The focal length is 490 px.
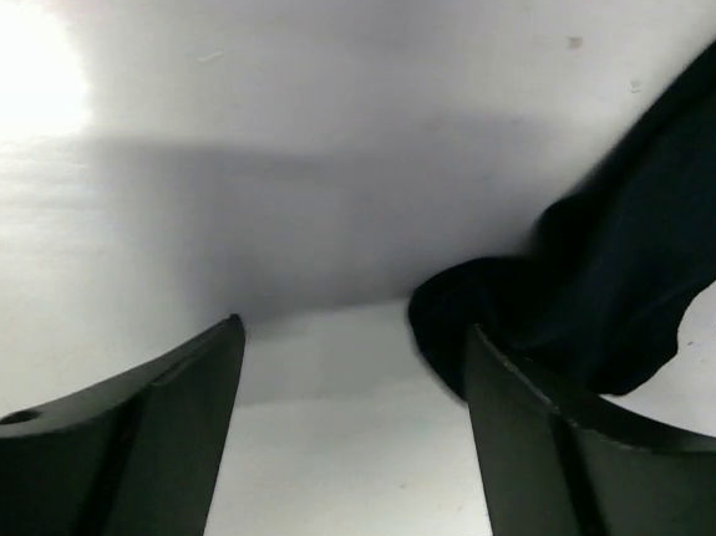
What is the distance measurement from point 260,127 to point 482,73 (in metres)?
0.056

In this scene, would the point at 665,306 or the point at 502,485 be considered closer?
the point at 502,485

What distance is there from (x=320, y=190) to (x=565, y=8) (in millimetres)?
74

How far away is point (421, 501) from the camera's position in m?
0.252

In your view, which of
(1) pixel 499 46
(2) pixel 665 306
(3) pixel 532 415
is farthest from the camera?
(2) pixel 665 306

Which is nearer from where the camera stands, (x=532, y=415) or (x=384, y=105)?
(x=532, y=415)

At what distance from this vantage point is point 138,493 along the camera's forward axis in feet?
0.280

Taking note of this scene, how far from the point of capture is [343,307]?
0.157m

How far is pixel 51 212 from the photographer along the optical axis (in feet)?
0.389

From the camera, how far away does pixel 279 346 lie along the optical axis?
16.2 centimetres

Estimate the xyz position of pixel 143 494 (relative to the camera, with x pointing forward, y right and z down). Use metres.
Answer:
(0.087, -0.038, 0.041)

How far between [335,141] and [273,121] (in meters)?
0.016

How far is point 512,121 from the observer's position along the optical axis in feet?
0.426

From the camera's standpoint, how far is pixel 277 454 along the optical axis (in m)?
0.198

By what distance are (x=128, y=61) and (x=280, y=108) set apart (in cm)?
3.3

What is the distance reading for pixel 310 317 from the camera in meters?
0.157

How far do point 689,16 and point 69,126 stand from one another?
15.3cm

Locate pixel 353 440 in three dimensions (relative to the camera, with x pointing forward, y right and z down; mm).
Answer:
(204, -2, 73)

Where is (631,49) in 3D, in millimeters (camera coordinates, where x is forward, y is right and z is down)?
(124, 71, -57)

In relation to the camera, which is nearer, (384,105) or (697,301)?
(384,105)

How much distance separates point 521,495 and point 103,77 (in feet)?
0.392

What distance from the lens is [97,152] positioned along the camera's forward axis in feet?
0.369

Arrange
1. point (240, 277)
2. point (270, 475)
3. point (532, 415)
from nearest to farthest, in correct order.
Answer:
point (532, 415) < point (240, 277) < point (270, 475)
